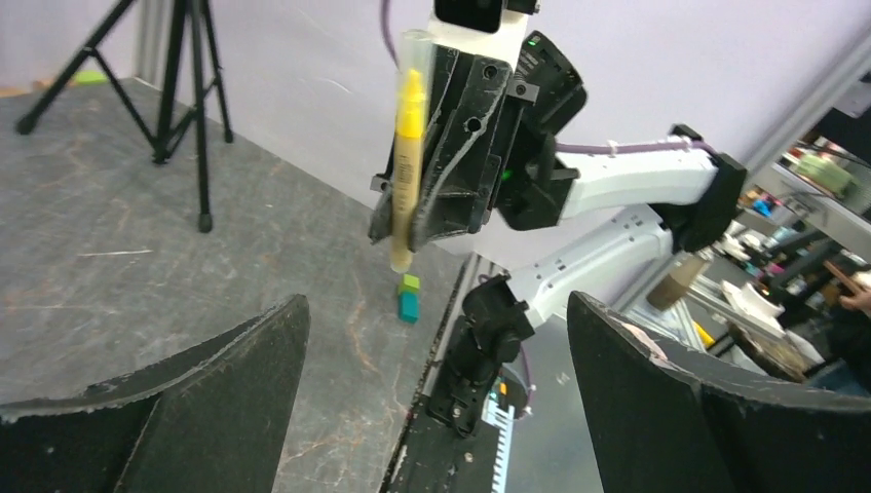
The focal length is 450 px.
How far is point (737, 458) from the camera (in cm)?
6.1
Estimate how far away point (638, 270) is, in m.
0.813
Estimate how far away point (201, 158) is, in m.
0.564
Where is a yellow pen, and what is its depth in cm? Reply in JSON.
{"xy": [415, 50], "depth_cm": 16.2}
